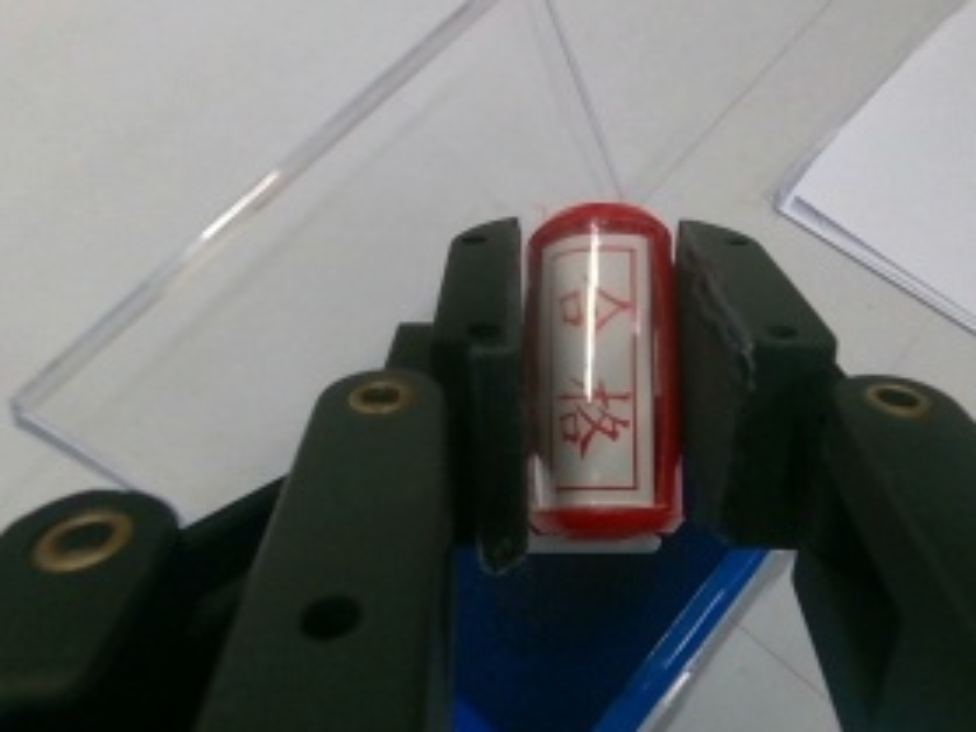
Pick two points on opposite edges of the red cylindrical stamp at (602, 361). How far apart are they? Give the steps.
Real span ≈ 4.7 cm
Opposite edges: (597, 204), (608, 537)
Span in the image = √((608 - 597)² + (537 - 204)²) = 333 px
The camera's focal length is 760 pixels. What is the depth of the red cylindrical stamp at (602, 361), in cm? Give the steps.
Distance = focal length · real span / span in the image = 760 · 4.7 / 333 = 10.7 cm
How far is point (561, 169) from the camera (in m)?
0.252
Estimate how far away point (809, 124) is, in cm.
25.2
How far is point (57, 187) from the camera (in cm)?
26.3
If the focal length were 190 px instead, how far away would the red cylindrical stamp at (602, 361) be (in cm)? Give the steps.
Distance = focal length · real span / span in the image = 190 · 4.7 / 333 = 2.7 cm
